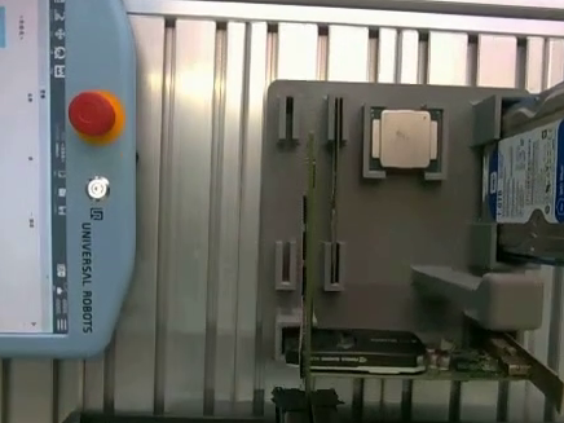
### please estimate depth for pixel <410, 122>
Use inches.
15.2 inches.

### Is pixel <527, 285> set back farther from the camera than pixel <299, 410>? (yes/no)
Yes.

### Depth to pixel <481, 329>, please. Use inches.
14.6 inches.

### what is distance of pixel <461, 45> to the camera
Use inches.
16.2 inches.

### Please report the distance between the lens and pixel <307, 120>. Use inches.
15.7 inches.

